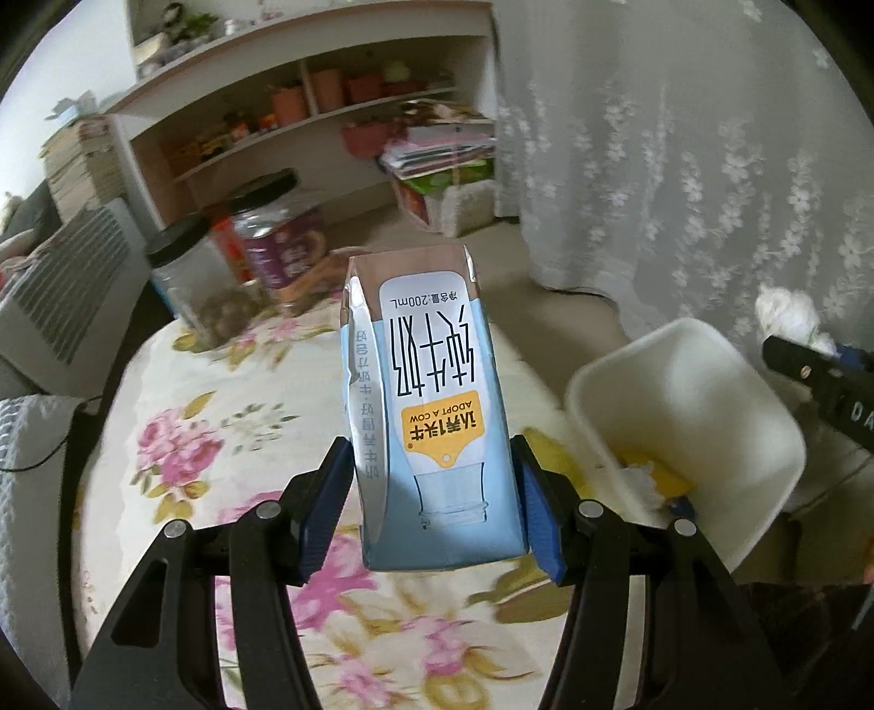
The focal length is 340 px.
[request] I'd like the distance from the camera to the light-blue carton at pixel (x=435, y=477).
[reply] 10.1 cm
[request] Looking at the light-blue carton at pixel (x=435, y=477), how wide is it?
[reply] 5.1 cm
